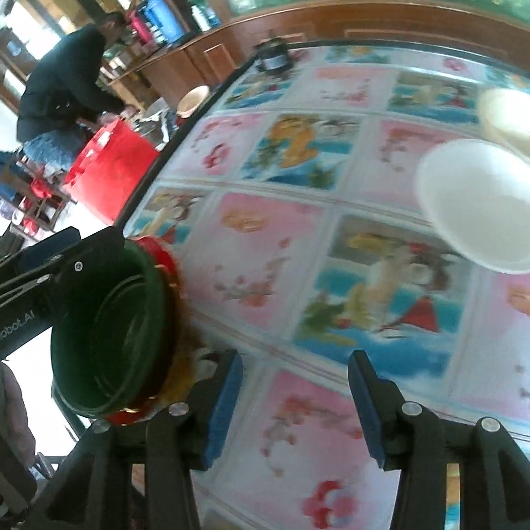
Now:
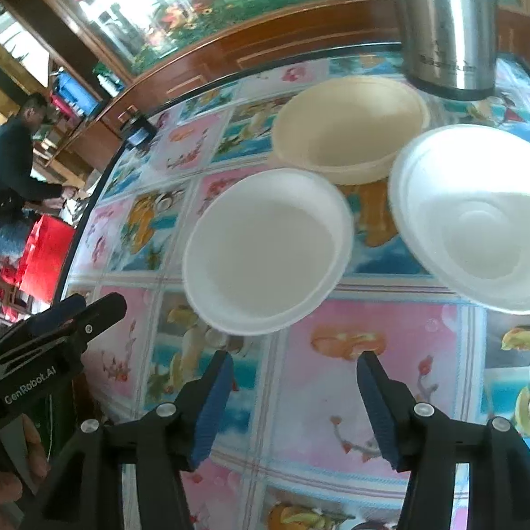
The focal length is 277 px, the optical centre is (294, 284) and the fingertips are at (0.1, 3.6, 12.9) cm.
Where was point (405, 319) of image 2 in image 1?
out of view
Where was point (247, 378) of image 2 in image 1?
[450, 321]
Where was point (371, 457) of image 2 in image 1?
out of view
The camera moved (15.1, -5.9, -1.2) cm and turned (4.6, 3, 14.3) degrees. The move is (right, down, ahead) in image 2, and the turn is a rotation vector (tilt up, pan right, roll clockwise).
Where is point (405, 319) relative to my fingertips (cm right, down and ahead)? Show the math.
In image 1: out of view, so can't triangulate
Estimated depth ≈ 18.0 cm
Right of the camera ≈ 7.6 cm
Down from the camera ≈ 2.4 cm
Offset = (right, down, depth) - fingertips = (7.6, 2.4, 18.0) - (0.1, 3.6, 12.9) = (7.5, -1.2, 5.1) cm
If I closed now, would that point be between the fingertips? no
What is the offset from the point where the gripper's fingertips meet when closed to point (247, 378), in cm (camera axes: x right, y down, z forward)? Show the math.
In image 1: (450, 321)
Lens distortion: too large to triangulate
Estimated depth ≈ 20.4 cm
Right of the camera ≈ -3.6 cm
Down from the camera ≈ 7.3 cm
Offset = (right, down, depth) - fingertips = (-3.6, 7.3, 20.4) - (0.1, 3.6, 12.9) = (-3.7, 3.7, 7.5) cm
If I closed now, would that point be between the fingertips? no
